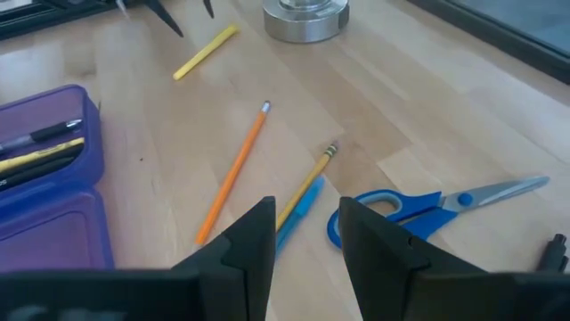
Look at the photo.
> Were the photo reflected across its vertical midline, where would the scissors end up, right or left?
Left
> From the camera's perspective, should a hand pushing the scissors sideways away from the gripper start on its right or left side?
Left
